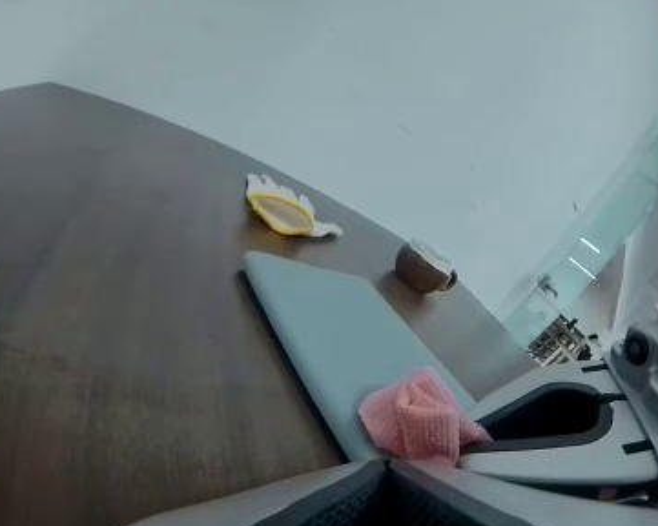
What's the distance to the point at (x=571, y=259) from the camera position?
Answer:
52.3 in
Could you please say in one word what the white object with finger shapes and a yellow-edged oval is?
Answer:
Glove
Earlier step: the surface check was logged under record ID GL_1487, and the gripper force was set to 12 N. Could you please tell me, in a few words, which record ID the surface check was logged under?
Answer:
Record ID GL_1487
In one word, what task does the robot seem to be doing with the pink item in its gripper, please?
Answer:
Wiping
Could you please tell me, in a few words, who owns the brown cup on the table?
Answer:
Sorry, the photo can't show that.
